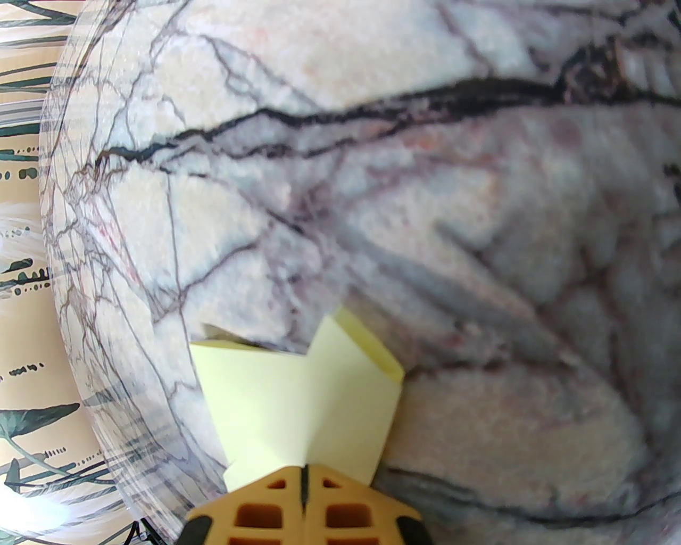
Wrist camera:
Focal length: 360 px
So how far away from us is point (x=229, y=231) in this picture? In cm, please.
9.5 centimeters

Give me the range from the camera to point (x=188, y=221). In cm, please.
10.9 centimeters

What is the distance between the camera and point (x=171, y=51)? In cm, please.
10.2 centimeters

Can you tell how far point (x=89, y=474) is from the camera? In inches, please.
22.3 inches

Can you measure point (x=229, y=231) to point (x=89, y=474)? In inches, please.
31.2 inches

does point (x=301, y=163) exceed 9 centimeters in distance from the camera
nope

